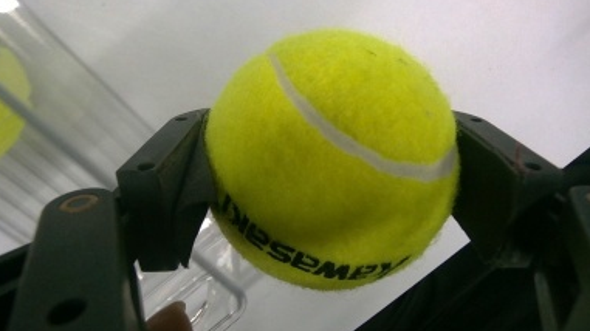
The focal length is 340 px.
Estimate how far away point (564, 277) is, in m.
0.068
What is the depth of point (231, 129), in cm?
8.3
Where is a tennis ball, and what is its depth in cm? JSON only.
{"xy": [332, 126], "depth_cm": 7.5}
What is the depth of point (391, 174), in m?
0.074
